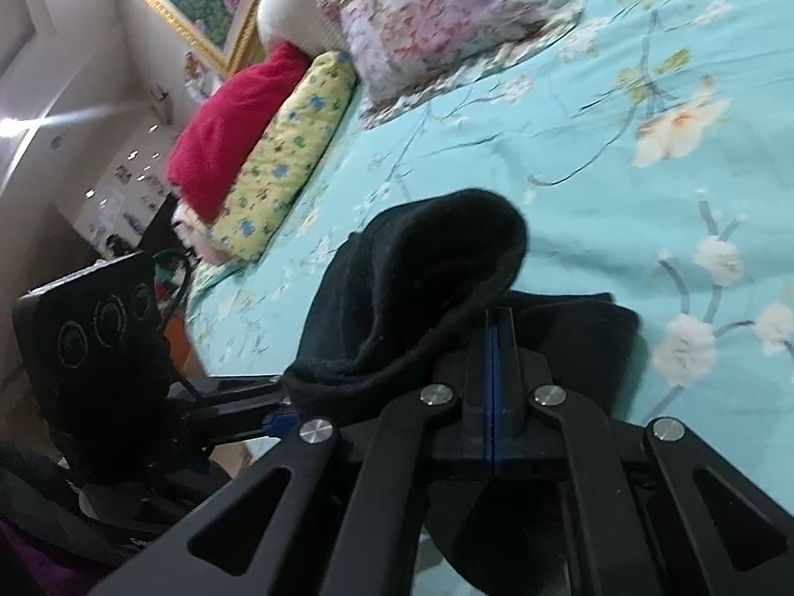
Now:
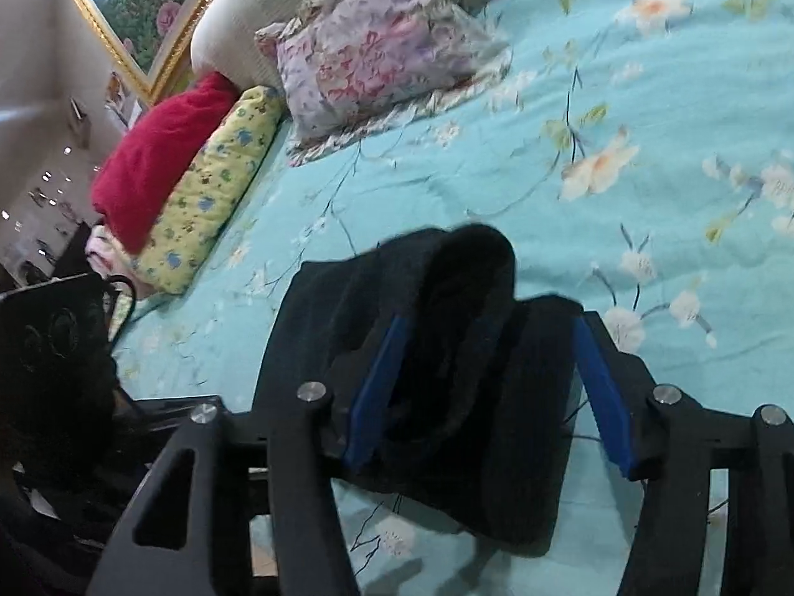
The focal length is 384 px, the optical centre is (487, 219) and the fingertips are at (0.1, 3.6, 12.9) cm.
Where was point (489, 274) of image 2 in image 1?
[494, 257]
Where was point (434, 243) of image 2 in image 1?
[408, 220]
